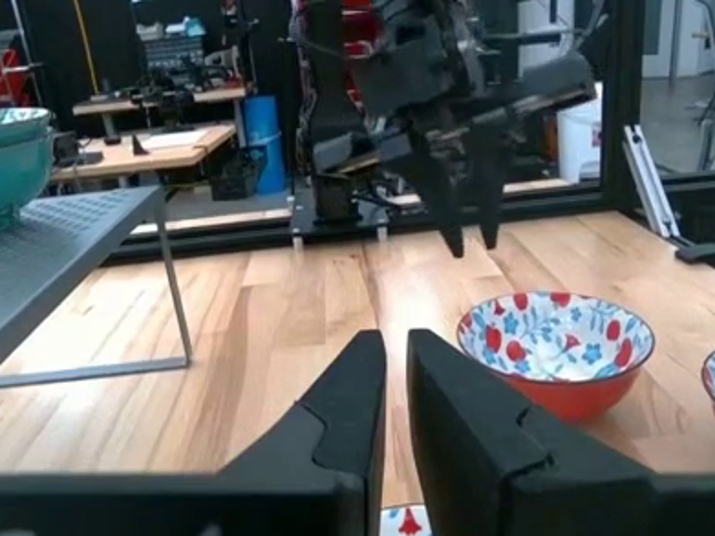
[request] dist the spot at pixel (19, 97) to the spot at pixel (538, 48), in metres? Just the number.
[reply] 3.9
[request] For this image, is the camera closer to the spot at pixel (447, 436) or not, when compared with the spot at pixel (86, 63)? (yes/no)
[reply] Yes.
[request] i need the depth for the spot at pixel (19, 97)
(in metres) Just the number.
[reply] 4.6
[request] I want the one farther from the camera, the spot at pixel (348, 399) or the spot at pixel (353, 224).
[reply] spot at pixel (353, 224)
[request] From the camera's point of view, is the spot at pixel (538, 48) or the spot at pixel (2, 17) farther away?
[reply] spot at pixel (2, 17)
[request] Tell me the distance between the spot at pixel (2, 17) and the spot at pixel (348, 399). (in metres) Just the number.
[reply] 5.7
